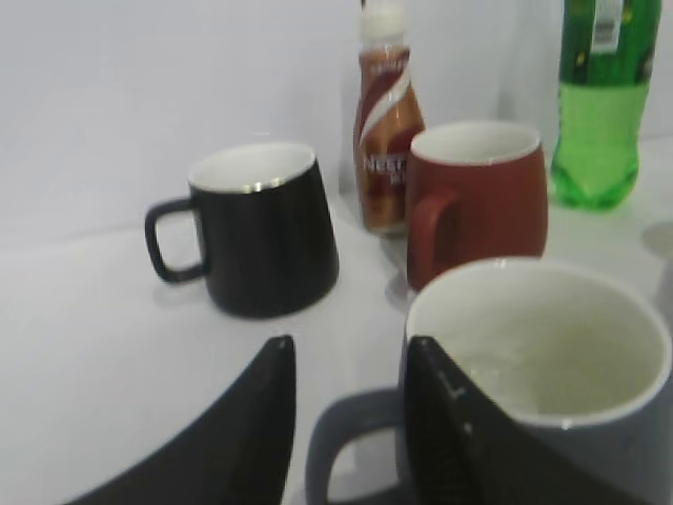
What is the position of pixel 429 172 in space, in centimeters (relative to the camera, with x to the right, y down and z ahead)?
(5.5, -3.7, 30.4)

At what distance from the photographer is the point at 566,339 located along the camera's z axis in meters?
0.190

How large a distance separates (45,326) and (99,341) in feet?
0.166

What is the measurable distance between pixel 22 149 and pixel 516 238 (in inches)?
15.57

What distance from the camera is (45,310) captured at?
36.3 centimetres

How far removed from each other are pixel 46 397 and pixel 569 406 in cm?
25.9

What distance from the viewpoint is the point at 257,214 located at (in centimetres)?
29.4

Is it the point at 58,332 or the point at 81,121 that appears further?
the point at 81,121

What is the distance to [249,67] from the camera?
43.7 centimetres

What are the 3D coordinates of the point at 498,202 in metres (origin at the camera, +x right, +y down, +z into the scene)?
(0.092, -0.018, 0.293)

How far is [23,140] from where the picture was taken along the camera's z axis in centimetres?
43.1

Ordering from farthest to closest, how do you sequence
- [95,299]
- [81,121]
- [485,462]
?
[81,121]
[95,299]
[485,462]

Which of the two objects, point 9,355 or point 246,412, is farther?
point 9,355

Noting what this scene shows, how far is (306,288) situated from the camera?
322mm

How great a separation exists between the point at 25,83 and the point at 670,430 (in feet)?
1.530

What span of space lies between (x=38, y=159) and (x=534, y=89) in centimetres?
44.6

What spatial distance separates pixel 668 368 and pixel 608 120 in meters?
0.282

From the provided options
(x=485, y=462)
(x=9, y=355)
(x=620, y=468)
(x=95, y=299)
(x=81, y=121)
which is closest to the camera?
(x=485, y=462)

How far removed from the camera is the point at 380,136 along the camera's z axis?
1.218 feet

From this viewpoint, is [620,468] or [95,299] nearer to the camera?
[620,468]

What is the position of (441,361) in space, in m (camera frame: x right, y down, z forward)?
(0.021, 0.025, 0.102)

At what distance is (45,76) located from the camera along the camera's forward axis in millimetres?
414

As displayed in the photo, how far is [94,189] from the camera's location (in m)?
0.457
